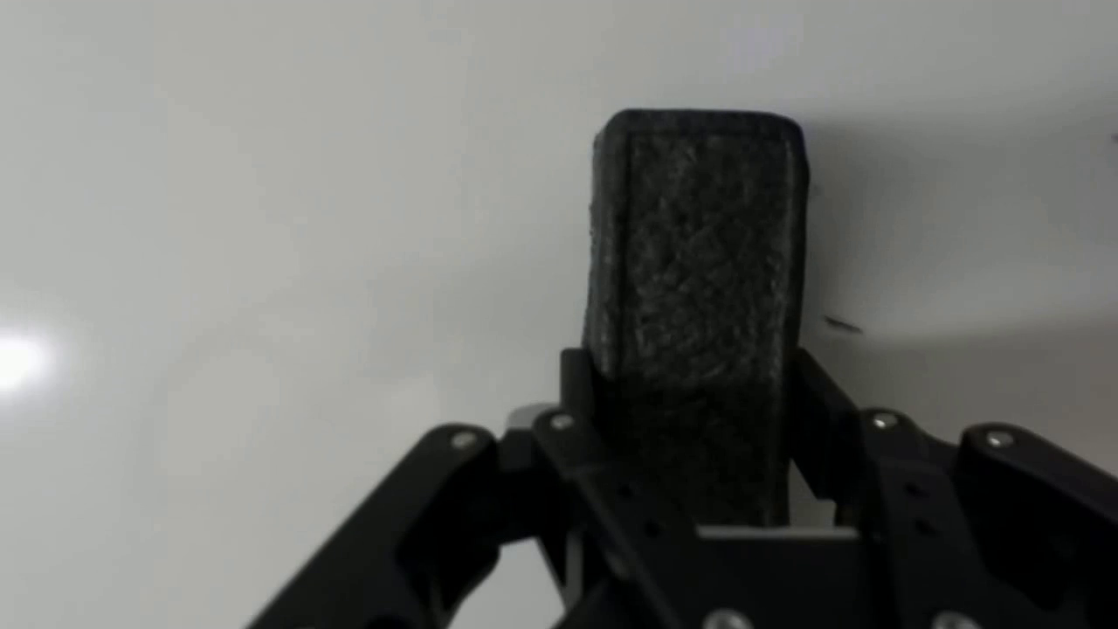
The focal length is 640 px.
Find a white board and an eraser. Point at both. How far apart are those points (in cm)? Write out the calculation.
White board: at (306, 219), depth: about 18.9 cm
Eraser: at (703, 254), depth: about 14.5 cm
Offset in the image plane: about 10.8 cm
Depth offset = 18.9 - 14.5 = 4.4 cm
Distance = sqrt(offset in the image plane^2 + depth offset^2) = sqrt(10.8^2 + 4.4^2) = 11.7 cm
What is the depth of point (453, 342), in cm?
19.3
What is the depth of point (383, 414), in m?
0.20
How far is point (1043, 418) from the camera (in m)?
0.19
